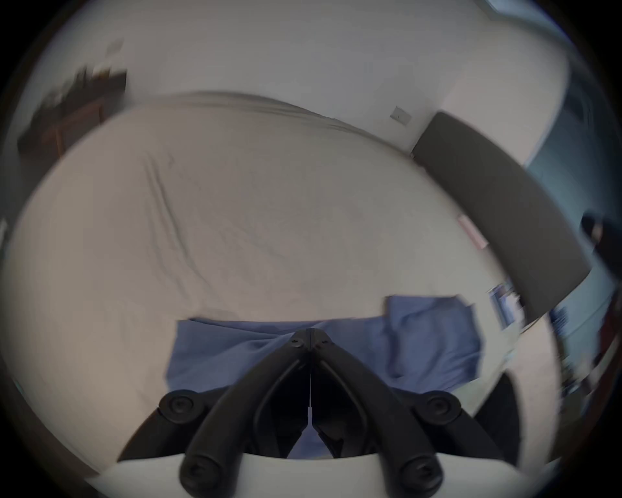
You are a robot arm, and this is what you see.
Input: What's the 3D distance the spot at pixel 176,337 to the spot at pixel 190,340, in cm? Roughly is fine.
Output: 2 centimetres.
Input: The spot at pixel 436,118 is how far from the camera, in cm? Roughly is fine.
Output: 98 centimetres.
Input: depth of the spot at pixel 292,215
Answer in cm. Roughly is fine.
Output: 32 centimetres.
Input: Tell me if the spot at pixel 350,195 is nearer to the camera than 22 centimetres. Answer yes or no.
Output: No.
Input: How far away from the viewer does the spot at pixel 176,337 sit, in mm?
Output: 147 millimetres.
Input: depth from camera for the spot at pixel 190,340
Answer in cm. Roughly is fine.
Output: 15 centimetres.
